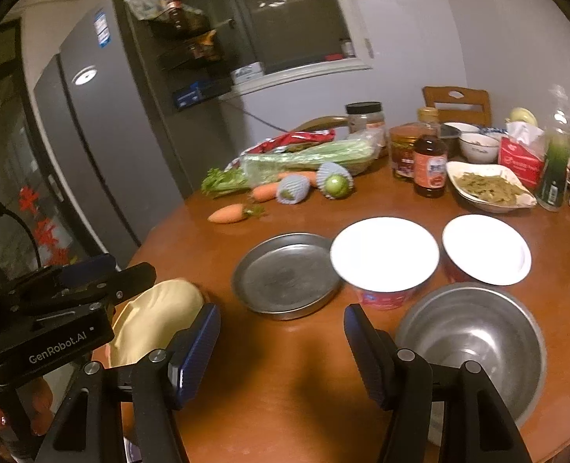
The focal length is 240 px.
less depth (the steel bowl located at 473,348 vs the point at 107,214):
The steel bowl located at 473,348
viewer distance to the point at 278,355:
21.6 centimetres
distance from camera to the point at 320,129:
129.5 centimetres
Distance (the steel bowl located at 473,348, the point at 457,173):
33.9 centimetres
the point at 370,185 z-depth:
44.6 centimetres
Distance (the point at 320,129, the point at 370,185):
98.6 centimetres
